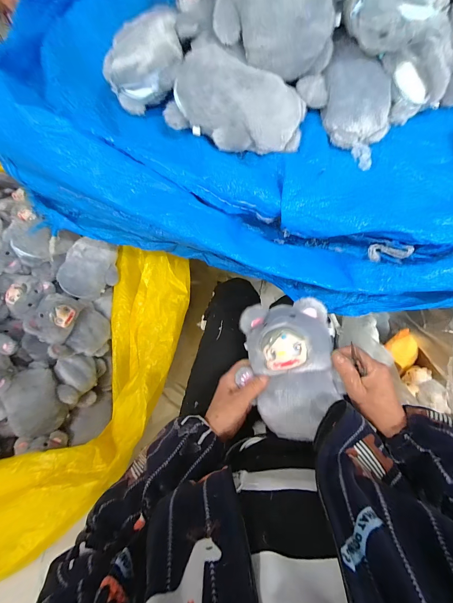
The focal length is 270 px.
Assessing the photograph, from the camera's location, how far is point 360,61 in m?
0.384

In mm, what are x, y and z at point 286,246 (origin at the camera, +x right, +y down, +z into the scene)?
(93, -85, 421)

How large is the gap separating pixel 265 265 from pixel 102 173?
0.846 ft

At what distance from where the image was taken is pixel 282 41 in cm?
37.1

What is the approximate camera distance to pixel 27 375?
0.659 meters

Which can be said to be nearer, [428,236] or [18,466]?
[428,236]

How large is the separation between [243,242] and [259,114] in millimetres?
180

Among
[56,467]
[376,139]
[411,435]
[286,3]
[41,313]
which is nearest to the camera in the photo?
[411,435]

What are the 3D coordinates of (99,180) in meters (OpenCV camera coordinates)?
(-0.175, -0.167, 0.372)

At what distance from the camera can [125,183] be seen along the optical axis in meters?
0.376

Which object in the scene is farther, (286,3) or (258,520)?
(286,3)

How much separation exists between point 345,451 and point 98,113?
23.45 inches

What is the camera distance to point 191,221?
38.1 cm

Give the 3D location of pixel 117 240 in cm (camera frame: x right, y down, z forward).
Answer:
(-23.8, -13.3, 59.0)

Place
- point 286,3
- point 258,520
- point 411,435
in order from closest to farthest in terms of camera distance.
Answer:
point 258,520 < point 411,435 < point 286,3

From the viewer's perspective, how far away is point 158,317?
0.690 metres

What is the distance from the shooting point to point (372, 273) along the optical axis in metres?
0.380

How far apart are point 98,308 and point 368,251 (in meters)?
0.682

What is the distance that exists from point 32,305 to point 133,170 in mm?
526

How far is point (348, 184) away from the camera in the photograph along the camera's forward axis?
1.316 ft

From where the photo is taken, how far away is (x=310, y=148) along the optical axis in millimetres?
423

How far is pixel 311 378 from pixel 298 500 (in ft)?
0.465

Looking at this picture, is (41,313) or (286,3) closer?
(286,3)
